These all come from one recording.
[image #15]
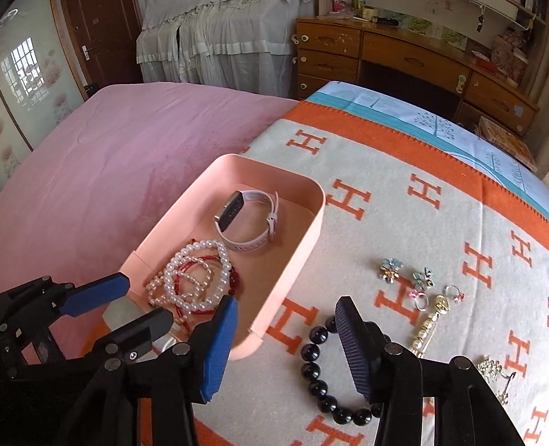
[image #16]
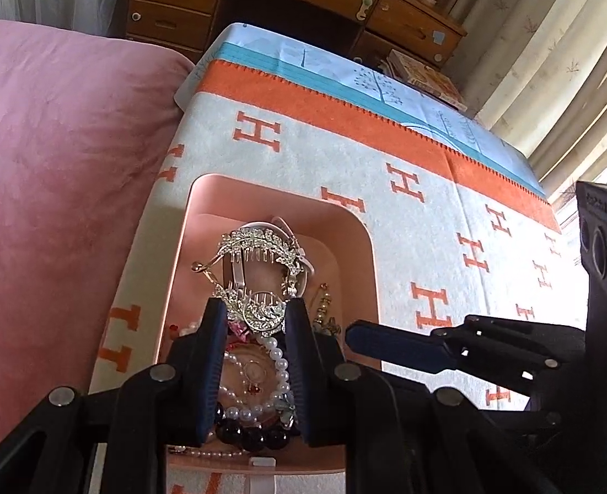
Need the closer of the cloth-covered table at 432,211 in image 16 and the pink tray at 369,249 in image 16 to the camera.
Looking at the cloth-covered table at 432,211 in image 16 and the pink tray at 369,249 in image 16, the camera sits closer to the pink tray.
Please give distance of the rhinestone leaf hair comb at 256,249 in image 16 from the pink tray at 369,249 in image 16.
The direct distance between the rhinestone leaf hair comb at 256,249 in image 16 and the pink tray at 369,249 in image 16 works out to 7.9 cm.
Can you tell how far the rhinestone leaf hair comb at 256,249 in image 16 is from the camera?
The camera is separated from the rhinestone leaf hair comb at 256,249 in image 16 by 21.9 cm.
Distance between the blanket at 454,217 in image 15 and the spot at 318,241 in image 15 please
A straight line from the blanket at 454,217 in image 15 to the spot at 318,241 in image 15 would be 17.5 cm long.
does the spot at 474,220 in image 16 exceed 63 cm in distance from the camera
No
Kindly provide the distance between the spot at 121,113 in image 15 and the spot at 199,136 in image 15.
The actual distance between the spot at 121,113 in image 15 and the spot at 199,136 in image 15 is close to 58.9 cm.
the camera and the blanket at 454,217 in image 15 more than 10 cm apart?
Yes
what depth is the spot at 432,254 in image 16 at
The range from the camera to the spot at 432,254 in image 16 is 32.9 cm.
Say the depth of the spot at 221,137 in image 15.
Relative to the camera, the spot at 221,137 in image 15 sits at a depth of 57.6 cm.
